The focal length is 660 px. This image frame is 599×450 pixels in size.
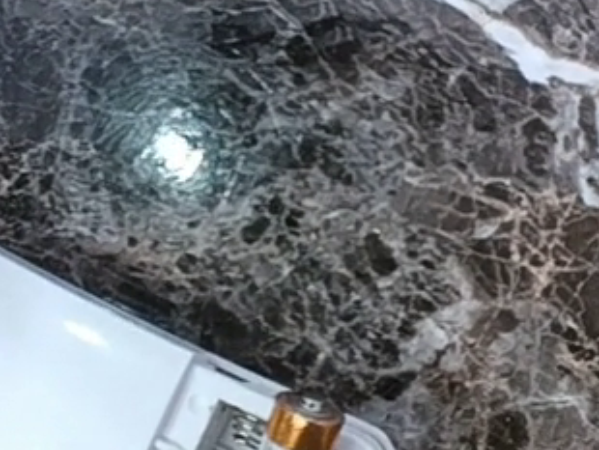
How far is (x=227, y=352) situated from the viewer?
0.379 feet

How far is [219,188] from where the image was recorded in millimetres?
123

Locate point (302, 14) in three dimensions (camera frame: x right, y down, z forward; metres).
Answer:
(0.001, -0.042, 0.128)

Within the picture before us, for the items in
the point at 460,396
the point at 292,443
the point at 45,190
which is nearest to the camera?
the point at 292,443

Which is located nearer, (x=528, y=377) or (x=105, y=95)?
(x=528, y=377)

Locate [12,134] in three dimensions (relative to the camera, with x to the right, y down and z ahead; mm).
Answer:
(-63, -20, 135)

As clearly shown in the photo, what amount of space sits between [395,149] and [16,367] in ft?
0.252

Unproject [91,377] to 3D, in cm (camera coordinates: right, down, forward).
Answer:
(-3.3, 2.5, 10.1)

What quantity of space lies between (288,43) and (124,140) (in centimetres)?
3.8

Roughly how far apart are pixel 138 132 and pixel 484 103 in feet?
0.221

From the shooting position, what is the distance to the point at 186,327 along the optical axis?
0.386 feet

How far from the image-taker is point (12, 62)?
139 millimetres

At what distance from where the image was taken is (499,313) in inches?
4.28

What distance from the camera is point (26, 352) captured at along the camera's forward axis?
0.341 ft

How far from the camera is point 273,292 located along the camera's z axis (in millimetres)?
116

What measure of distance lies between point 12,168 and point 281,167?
0.193ft

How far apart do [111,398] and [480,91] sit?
8.4 centimetres

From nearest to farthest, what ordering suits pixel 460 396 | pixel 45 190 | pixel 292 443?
pixel 292 443 → pixel 460 396 → pixel 45 190

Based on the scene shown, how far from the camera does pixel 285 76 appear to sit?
12.6cm

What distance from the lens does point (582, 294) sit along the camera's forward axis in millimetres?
107

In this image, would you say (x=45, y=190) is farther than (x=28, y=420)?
Yes

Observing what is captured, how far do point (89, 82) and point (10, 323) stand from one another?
0.055 metres
